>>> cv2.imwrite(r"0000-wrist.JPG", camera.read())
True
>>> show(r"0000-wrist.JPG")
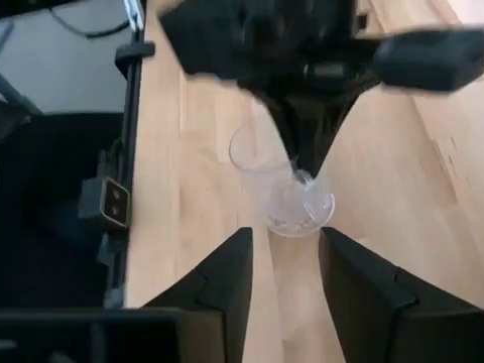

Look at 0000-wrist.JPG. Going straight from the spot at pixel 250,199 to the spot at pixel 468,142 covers 9 inches.
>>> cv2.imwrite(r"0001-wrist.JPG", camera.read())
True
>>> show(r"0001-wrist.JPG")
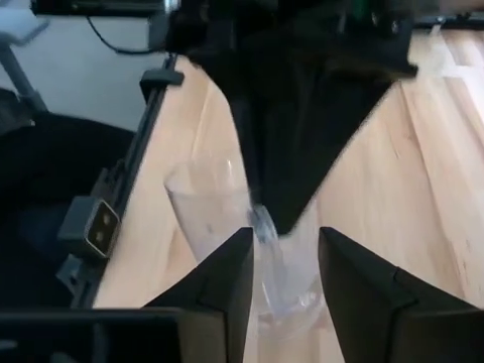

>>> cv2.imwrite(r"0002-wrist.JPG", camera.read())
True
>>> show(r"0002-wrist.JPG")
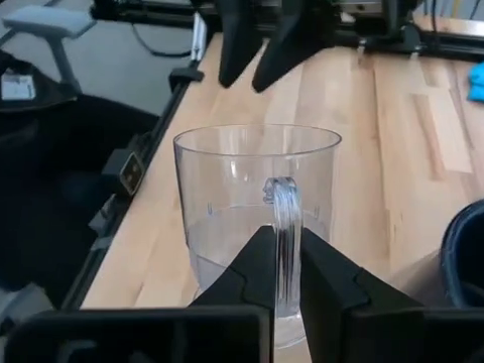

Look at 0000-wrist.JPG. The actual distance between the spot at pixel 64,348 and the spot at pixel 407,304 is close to 2 inches.
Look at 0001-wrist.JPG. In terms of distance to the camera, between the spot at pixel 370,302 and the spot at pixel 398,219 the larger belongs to the spot at pixel 398,219.
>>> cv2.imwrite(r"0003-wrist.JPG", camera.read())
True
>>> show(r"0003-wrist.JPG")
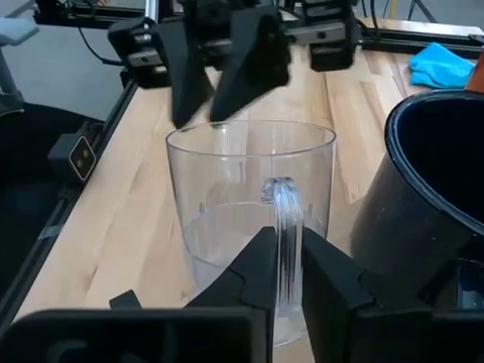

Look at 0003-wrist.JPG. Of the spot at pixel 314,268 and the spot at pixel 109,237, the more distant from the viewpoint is the spot at pixel 109,237.
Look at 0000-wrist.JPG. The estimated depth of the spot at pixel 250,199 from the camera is 14 inches.
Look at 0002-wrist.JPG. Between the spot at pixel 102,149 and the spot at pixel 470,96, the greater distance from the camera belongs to the spot at pixel 102,149.
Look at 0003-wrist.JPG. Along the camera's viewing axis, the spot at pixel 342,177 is 17 inches out.
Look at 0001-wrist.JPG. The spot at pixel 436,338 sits 2 inches from the camera.
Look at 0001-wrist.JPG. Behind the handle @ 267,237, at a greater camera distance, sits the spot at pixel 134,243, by 8 inches.
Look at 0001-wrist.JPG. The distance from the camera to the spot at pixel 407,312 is 2 inches.
